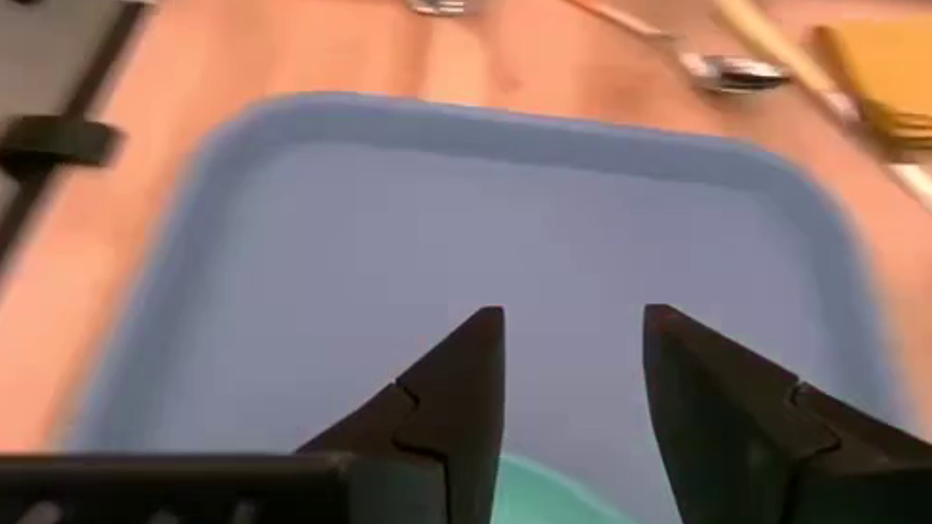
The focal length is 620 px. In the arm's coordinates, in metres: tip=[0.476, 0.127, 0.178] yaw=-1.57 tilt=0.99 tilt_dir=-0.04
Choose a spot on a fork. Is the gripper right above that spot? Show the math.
Fork: at (429, 0)
Going straight down, the gripper lands at: (506, 521)
Gap right in the picture ≈ -0.057 m
Gap up in the picture ≈ 0.324 m
Picture right, in the arm's axes = (cos(yaw), sin(yaw)) = (cos(-1.57), sin(-1.57)) = (0.001, -1.000)
Picture up, in the arm's axes = (-sin(yaw), cos(yaw)) = (1.000, 0.001)
Move = gap right · picture right + gap up · picture up = -0.057 · (0.001, -1.000) + 0.324 · (1.000, 0.001) = (0.324, 0.057) m
New position = tip + move = (0.476, 0.127) + (0.324, 0.057) = (0.800, 0.184) m
Length of the move = √(0.324² + 0.057²) = 0.329 m
Lined up (within 0.02 m)? 0.329 ≥ 0.02, so no
